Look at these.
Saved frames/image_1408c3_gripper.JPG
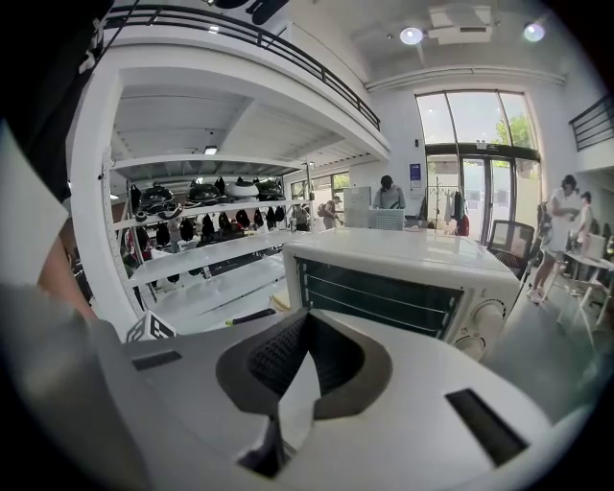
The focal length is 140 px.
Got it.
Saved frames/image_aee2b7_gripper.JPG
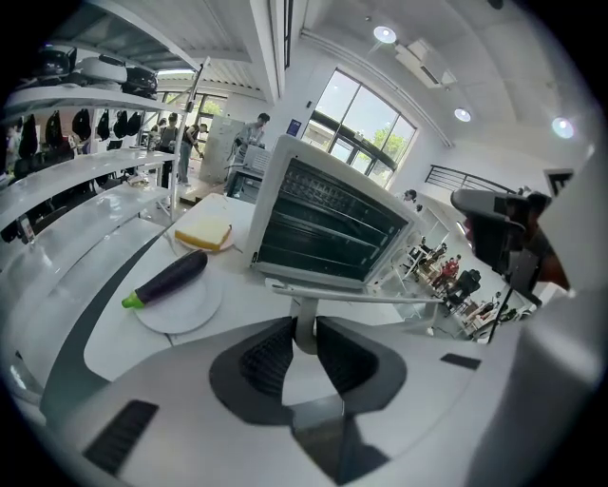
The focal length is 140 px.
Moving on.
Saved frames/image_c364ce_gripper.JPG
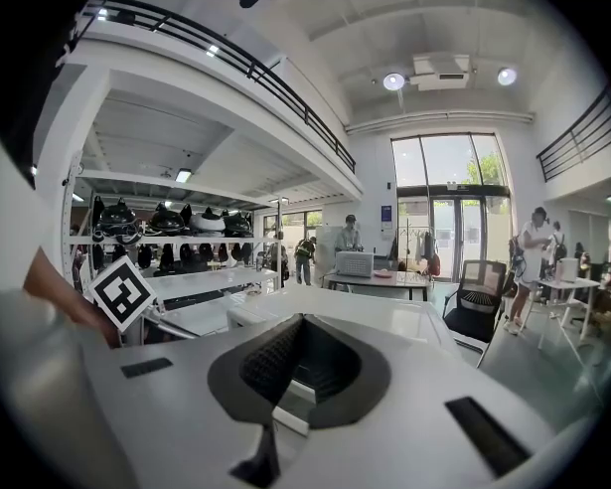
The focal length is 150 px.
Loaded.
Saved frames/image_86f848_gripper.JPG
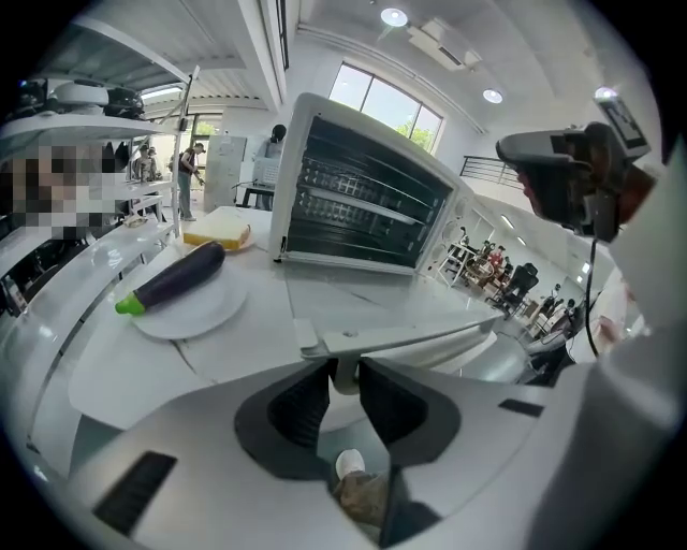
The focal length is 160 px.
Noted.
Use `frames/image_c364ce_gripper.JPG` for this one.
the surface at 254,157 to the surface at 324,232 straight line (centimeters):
311
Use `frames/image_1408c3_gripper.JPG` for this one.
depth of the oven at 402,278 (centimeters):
19
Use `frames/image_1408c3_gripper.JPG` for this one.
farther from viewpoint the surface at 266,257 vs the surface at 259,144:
surface at 259,144
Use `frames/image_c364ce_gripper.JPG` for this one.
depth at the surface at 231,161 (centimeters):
250
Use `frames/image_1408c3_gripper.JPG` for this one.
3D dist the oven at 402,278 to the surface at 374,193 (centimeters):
474
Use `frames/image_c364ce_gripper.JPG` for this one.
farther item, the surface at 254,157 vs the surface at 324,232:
surface at 324,232
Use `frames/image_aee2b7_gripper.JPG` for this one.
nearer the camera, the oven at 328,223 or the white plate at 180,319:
white plate
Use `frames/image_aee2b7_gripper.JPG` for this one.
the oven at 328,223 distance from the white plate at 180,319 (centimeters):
31
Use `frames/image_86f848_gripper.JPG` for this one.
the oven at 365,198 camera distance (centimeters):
28
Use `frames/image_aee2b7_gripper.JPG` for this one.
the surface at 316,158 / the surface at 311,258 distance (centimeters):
22
